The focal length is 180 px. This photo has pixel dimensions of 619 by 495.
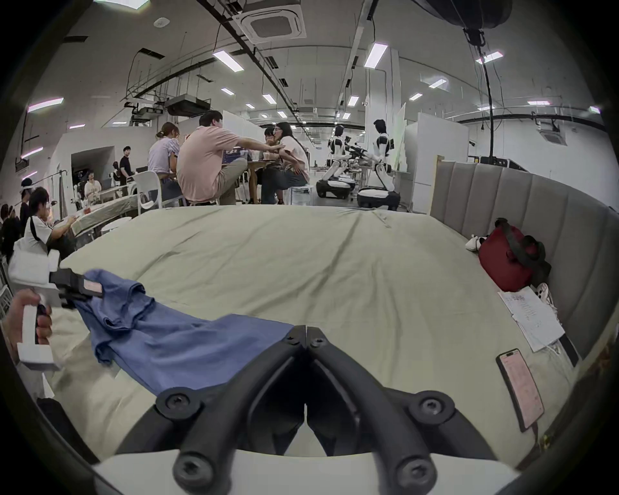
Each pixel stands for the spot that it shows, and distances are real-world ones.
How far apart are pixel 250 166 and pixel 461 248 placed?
1887 mm

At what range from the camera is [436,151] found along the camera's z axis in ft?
7.30

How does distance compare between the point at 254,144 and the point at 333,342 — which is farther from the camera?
the point at 254,144

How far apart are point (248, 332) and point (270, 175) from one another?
2.05m

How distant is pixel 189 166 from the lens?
1.17 metres

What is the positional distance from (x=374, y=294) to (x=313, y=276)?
13.3 centimetres

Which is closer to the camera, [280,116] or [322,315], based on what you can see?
[322,315]

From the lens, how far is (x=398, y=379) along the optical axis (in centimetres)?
18.1

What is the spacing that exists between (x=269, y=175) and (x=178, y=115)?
6.34 metres

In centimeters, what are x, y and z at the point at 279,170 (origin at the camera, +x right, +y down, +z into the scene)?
(-34.7, -88.2, 195.3)

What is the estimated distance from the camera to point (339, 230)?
0.65m

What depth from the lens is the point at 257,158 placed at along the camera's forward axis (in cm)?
175.5

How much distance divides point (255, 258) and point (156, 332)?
0.947 feet

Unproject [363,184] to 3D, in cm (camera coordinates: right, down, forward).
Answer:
(117.4, -136.5, 371.9)

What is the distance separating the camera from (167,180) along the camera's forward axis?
1.35 meters

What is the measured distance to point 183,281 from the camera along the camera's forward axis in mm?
346

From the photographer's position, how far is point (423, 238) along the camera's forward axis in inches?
23.94

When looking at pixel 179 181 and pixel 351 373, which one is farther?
pixel 179 181

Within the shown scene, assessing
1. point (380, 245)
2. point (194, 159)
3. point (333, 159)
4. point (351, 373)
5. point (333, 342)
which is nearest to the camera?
point (351, 373)

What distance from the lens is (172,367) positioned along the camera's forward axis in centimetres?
16.8

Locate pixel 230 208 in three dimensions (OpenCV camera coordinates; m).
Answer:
(-0.433, -0.220, 0.939)

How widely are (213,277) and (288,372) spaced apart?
0.36 metres

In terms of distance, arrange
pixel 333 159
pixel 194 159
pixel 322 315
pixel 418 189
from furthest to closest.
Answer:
pixel 333 159 → pixel 418 189 → pixel 194 159 → pixel 322 315
